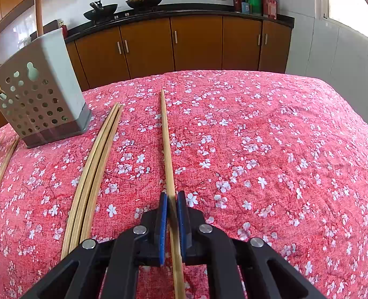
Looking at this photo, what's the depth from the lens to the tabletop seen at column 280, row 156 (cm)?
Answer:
15.5 cm
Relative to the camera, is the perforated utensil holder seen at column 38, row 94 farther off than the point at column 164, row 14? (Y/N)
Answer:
N
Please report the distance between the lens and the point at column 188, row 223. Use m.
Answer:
0.083 m
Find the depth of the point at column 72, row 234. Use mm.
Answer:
100 mm
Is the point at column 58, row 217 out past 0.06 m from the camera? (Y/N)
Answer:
Y
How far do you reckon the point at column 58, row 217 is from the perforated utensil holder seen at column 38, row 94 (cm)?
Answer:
14.6 cm
